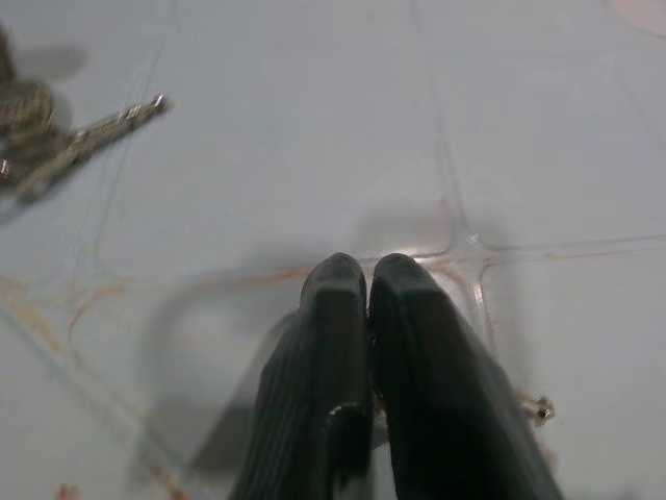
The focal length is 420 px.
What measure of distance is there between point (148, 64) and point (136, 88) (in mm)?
14

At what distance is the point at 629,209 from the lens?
155 millimetres

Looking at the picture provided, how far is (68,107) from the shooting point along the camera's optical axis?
0.135 meters

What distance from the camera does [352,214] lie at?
5.17 inches

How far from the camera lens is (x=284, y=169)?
0.137 meters

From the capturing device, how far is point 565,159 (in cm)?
16.5

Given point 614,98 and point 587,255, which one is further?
point 614,98

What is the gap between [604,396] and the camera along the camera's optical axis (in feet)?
0.362

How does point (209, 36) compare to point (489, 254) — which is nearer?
point (489, 254)

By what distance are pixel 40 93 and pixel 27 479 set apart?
111 mm

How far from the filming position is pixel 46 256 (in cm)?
10.9

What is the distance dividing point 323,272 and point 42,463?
7.0 cm

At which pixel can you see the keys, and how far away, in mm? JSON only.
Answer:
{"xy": [42, 136], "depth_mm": 124}

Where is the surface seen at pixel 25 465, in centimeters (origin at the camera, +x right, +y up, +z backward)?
(-6.1, -4.4, -8.4)

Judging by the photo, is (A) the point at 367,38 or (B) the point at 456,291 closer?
(B) the point at 456,291

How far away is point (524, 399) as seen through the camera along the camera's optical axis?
106mm

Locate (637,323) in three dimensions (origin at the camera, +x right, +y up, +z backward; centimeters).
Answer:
(9.2, -2.3, -12.6)

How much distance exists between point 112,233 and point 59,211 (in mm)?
16
